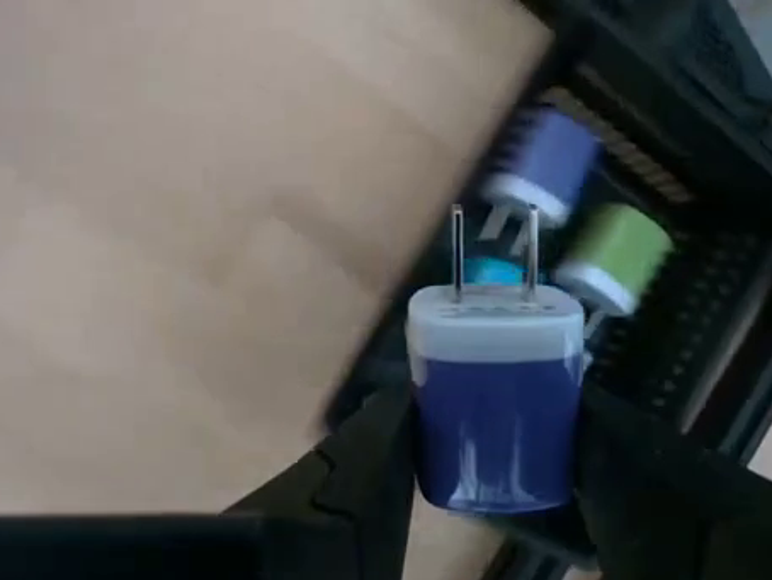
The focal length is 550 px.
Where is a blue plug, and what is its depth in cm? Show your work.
Position in the image: (495, 334)
Endpoints: (410, 359), (582, 359)
Apparent size = 582 - 410 = 172 px
Physical size ≈ 2.8 cm
Distance from the camera = focal length · physical size / apparent size = 550 · 2.8 / 172 = 9.0 cm
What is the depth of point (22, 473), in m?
0.188
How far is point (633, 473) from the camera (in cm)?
7.5
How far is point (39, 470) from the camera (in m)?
0.189
